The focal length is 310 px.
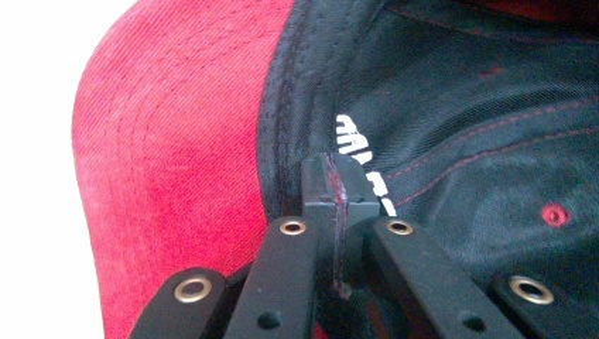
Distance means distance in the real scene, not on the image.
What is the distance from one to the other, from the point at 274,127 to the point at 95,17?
0.12m

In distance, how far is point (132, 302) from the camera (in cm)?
11.7

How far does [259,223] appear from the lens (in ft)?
0.39

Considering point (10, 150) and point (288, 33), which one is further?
point (10, 150)

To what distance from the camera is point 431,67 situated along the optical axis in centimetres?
13.3

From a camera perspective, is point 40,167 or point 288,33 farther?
point 40,167

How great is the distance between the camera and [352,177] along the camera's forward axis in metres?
0.09

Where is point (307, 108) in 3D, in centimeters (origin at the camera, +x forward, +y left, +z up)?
(11.8, -0.3, 2.4)

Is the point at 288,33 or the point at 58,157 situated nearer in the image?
the point at 288,33

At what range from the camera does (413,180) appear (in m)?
0.12

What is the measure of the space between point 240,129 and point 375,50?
0.07 m

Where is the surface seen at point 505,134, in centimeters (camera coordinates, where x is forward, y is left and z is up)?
(12.4, -8.4, 1.4)

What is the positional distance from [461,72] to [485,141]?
0.03 metres

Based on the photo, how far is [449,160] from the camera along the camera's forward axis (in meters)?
0.12

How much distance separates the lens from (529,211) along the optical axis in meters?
0.12

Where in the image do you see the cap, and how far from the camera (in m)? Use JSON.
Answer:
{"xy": [163, 141], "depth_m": 0.129}

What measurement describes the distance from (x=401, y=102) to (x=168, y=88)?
0.326ft

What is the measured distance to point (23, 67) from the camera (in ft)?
0.50
